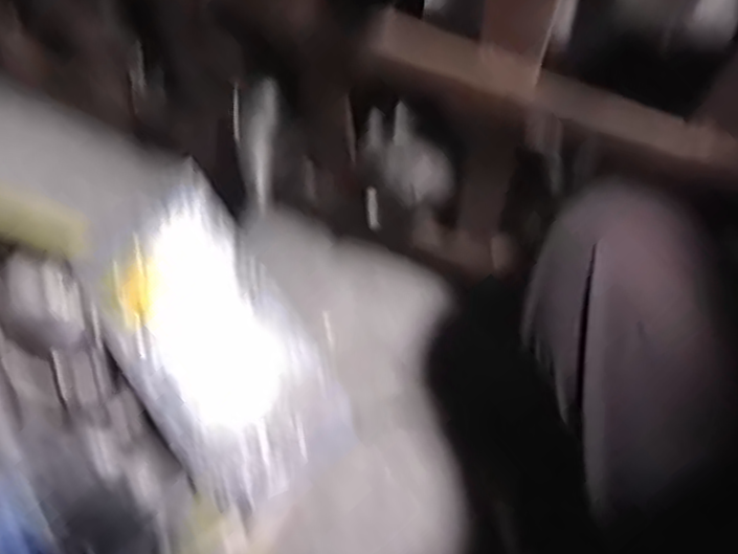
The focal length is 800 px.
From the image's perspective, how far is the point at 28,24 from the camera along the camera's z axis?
82.2 centimetres

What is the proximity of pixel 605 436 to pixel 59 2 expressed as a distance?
0.605m

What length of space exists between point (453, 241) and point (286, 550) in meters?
0.361

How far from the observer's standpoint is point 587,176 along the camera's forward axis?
57.0cm

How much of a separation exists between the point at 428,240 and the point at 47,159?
52.9 centimetres

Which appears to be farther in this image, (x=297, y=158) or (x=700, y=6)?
(x=297, y=158)

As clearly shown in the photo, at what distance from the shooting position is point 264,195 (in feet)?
2.406

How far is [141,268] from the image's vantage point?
61.8 centimetres

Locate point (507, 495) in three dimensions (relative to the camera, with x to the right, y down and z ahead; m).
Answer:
(0.137, 0.217, 0.787)

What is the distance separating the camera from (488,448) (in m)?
0.812

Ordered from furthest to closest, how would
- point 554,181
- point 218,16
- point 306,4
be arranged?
point 218,16, point 554,181, point 306,4

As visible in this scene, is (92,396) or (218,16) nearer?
(218,16)

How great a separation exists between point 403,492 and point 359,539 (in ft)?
0.226

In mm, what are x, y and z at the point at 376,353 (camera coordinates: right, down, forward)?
(8, 87, 908)

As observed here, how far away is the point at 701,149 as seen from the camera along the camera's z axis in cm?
47.5

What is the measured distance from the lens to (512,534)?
29.95 inches

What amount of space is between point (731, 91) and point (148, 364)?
0.426 metres

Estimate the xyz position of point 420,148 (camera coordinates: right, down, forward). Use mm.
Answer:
(42, -106, 657)

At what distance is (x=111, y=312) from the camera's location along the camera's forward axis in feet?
2.003

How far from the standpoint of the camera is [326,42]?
0.543m

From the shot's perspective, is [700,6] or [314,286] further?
[314,286]

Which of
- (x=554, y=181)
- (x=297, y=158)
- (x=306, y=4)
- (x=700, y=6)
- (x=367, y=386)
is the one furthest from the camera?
(x=367, y=386)

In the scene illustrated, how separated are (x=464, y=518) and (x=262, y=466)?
0.368m
